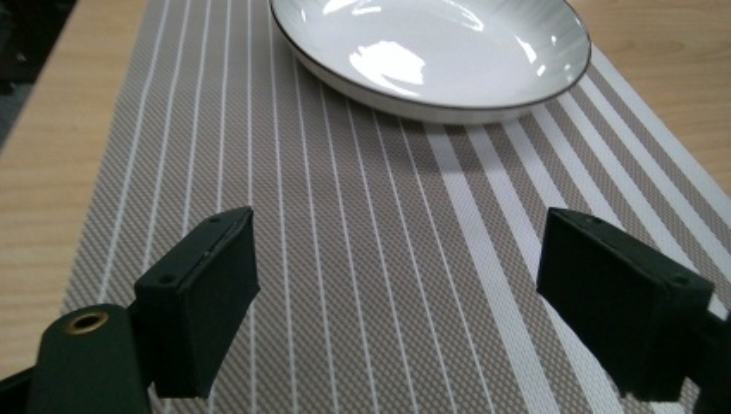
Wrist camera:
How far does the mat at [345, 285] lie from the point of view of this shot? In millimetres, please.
143mm
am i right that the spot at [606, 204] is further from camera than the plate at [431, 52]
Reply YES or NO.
NO
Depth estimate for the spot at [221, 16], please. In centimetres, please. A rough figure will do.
23cm
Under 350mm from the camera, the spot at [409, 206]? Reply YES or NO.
YES
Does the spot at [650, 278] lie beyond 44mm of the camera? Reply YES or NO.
YES
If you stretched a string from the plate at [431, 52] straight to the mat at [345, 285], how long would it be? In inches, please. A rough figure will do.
7in
